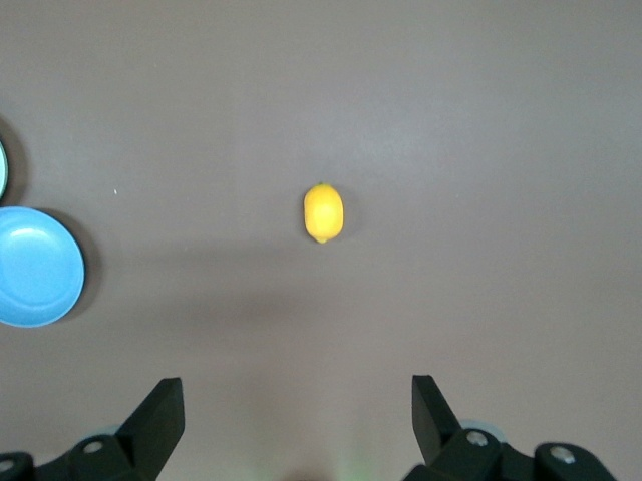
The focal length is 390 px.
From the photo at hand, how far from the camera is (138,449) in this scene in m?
0.114

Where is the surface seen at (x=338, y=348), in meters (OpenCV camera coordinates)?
(0.026, 0.185, 0.675)

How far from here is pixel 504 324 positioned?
669 millimetres

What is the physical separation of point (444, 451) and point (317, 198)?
0.501 meters

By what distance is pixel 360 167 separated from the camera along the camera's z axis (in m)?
0.628

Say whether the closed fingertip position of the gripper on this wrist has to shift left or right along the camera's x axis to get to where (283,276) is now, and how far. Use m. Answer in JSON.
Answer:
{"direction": "left", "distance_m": 0.057}

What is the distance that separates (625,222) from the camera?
2.113ft

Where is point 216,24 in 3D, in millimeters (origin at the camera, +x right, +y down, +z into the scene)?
(-166, -336, 594)

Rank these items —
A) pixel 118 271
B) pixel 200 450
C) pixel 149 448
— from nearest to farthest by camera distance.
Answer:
pixel 149 448 → pixel 118 271 → pixel 200 450

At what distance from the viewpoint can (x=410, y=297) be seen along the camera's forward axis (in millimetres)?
661

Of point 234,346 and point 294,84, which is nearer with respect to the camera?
point 294,84

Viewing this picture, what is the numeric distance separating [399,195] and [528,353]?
14.24 inches

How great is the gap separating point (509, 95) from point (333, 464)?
70.6 centimetres

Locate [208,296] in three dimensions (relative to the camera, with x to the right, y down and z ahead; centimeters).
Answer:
(-19.6, 9.2, 65.9)

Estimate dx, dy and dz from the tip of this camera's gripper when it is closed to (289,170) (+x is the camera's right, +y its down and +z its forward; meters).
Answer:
(-0.044, -0.175, 0.464)

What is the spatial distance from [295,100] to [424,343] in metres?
0.461

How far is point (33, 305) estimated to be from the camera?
650 millimetres

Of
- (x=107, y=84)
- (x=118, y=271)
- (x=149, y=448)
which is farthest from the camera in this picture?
(x=118, y=271)

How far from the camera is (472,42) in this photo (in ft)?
1.967

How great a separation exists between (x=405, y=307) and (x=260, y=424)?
1.102 feet

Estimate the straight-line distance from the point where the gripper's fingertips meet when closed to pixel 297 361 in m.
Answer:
0.536

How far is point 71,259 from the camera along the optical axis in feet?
2.093

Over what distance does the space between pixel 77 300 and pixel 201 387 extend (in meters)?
0.259

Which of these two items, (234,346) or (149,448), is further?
(234,346)

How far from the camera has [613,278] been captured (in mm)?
658

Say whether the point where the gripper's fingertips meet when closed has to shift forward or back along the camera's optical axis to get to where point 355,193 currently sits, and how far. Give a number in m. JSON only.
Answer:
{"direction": "forward", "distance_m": 0.471}

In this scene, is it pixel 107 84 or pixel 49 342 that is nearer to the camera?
pixel 107 84
